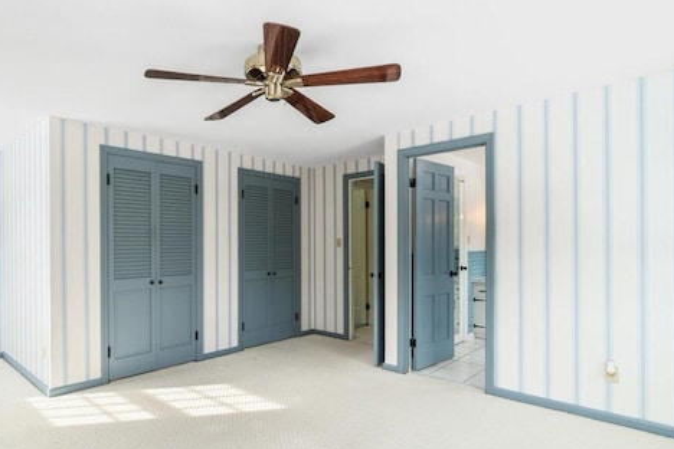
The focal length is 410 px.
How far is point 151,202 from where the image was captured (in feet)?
12.9

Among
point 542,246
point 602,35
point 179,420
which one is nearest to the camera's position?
point 602,35

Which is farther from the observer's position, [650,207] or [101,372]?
[101,372]

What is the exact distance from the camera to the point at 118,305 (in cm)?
364

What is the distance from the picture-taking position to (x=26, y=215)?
3.65 metres

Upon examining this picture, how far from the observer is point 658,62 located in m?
2.75

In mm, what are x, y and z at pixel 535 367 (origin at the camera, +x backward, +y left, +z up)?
(-3317, -1485, -1095)

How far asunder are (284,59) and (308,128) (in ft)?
6.20

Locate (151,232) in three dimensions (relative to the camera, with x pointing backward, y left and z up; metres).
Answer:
(-3.91, 1.84, -0.08)

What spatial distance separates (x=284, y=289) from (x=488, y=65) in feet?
12.1

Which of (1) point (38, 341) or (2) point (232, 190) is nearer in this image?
(1) point (38, 341)

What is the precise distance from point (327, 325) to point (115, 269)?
2895 millimetres

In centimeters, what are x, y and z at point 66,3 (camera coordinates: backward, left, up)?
(-173, 120, 98)

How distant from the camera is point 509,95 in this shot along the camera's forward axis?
3.19 m

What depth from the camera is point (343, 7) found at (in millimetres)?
1909

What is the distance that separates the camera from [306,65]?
2.48 metres

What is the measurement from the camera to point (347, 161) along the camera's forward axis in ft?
17.9

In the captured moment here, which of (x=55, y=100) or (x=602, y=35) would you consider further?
(x=55, y=100)

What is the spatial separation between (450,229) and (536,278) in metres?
1.42

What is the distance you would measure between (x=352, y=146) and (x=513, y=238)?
1.91 meters

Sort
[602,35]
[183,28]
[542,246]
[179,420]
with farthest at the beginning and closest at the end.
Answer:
[542,246], [179,420], [602,35], [183,28]

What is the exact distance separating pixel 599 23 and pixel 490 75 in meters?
0.66

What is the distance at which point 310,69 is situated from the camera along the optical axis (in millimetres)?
2535
